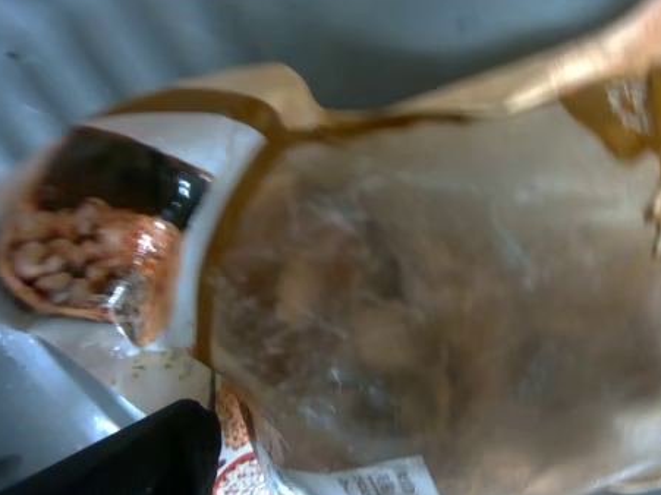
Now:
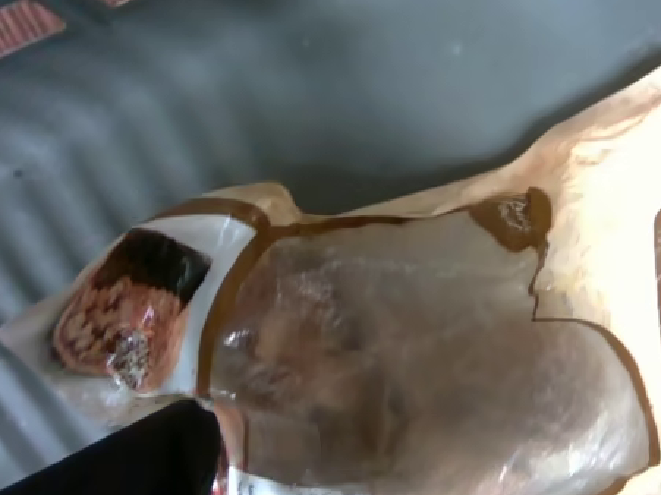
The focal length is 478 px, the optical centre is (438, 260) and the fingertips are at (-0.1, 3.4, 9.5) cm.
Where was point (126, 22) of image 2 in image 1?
out of view
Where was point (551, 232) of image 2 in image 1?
out of view
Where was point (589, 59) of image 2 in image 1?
out of view
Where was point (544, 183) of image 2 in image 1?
out of view
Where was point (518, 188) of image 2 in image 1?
[634, 63]
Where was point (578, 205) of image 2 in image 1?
out of view
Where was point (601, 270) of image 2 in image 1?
out of view
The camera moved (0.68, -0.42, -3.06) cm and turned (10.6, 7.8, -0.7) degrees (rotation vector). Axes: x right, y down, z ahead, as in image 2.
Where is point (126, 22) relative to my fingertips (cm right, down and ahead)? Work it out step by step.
In image 1: out of view, so can't triangulate
Estimated depth ≈ 11.9 cm
Right of the camera ≈ -7.9 cm
Down from the camera ≈ -6.0 cm
From the fingertips = (right, down, depth) - fingertips = (-7.9, -6.0, 11.9) - (-0.1, 3.4, 9.5) = (-7.8, -9.4, 2.4) cm
Is that point where the fingertips would close? no
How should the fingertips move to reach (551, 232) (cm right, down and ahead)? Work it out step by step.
In image 1: out of view, so can't triangulate
Estimated depth ≈ 13.6 cm
Right of the camera = (x - centre x) * depth / focal length = (551 - 438) * 13.6 / 478 = 3.2 cm
Down from the camera = (y - centre y) * depth / focal length = (232 - 260) * 13.6 / 478 = -0.8 cm
From the fingertips = (right, down, depth) - fingertips = (3.2, -0.8, 13.6) - (-0.1, 3.4, 9.5) = (3.3, -4.2, 4.1) cm
Is that point where the fingertips would close? no
